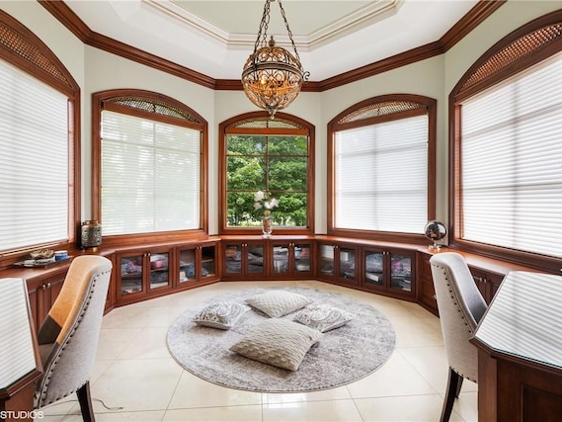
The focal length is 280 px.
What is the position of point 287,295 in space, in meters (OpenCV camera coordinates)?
(0.09, 1.08, 3.62)

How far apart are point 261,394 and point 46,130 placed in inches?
135

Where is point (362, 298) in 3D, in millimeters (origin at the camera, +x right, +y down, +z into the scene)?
(1181, 1265, 4045)

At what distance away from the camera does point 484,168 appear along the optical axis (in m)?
3.29

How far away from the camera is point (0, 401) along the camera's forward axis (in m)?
0.84

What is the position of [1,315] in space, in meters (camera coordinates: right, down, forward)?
(-1.39, 0.52, 1.39)

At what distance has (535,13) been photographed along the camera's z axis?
8.27ft

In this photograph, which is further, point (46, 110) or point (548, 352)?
point (46, 110)

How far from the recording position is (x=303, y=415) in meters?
1.83

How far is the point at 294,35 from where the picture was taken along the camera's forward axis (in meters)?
4.11

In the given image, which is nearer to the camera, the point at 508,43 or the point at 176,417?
the point at 176,417

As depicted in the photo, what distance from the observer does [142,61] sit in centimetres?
415

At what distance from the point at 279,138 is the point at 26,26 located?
3.53m

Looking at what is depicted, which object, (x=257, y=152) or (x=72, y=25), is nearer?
(x=72, y=25)

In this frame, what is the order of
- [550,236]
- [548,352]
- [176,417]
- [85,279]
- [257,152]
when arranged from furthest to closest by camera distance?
[257,152]
[550,236]
[176,417]
[85,279]
[548,352]

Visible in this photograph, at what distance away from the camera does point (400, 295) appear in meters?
4.00

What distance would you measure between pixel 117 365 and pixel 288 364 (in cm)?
147

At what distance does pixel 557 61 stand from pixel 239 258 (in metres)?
4.48

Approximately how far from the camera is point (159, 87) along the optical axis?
4365 millimetres

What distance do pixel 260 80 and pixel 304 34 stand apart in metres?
2.16

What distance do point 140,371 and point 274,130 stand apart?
4126mm

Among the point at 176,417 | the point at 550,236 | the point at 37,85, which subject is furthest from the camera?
the point at 37,85

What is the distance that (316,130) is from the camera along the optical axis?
5195mm
